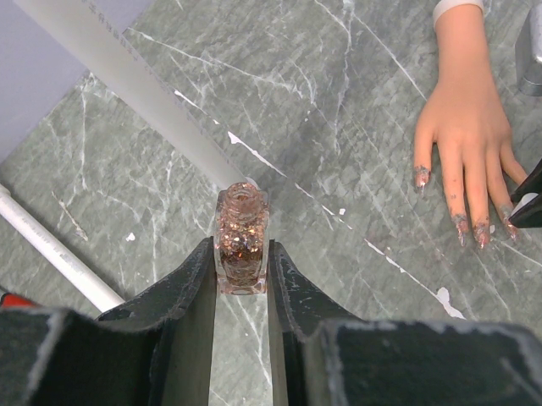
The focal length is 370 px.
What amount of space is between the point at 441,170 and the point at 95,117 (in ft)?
1.533

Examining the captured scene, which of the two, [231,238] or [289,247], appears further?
[289,247]

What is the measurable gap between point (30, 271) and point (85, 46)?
0.419 meters

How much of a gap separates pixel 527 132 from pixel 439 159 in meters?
0.087

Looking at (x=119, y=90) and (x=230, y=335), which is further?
(x=230, y=335)

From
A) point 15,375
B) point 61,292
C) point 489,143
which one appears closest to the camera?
point 15,375

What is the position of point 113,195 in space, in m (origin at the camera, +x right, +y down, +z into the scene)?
(-0.209, -0.009, 0.477)

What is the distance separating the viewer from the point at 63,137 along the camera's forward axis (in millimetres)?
531

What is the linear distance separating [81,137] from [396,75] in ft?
1.426

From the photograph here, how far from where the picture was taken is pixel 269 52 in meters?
0.483

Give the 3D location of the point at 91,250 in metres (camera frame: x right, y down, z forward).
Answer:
(-0.230, 0.061, 0.460)

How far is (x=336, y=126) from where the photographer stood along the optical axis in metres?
0.426

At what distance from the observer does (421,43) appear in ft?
1.416

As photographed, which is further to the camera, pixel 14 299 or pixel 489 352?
pixel 14 299

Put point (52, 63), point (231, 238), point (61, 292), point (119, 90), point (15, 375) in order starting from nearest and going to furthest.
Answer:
point (15, 375), point (231, 238), point (119, 90), point (61, 292), point (52, 63)

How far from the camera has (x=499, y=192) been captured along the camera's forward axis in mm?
347

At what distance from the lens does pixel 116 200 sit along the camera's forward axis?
0.474 metres

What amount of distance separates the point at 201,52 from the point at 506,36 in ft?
1.226

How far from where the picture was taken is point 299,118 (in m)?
0.442

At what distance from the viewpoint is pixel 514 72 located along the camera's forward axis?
394 millimetres

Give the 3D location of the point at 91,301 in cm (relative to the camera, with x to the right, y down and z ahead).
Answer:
(-20.8, 11.4, 41.4)

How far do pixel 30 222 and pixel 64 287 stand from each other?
0.101 metres

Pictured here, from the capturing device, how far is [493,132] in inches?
13.90
